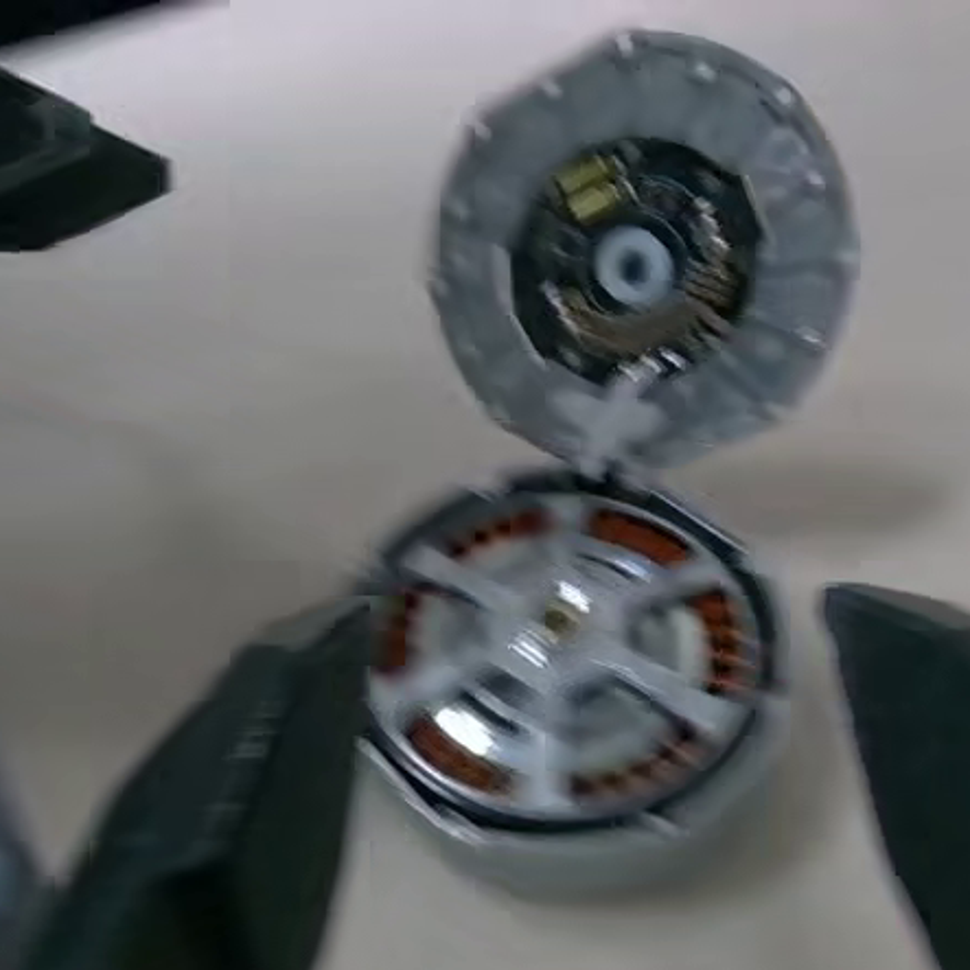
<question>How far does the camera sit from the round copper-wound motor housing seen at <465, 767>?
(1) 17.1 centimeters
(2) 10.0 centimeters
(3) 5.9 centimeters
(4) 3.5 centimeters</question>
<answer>(1)</answer>
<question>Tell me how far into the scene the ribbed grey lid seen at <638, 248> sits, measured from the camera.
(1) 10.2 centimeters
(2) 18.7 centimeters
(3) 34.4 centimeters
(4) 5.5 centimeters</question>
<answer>(2)</answer>
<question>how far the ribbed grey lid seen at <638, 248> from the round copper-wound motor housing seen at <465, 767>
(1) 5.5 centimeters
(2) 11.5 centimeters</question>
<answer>(2)</answer>
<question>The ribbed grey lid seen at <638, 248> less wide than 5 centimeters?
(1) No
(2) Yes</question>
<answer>(1)</answer>
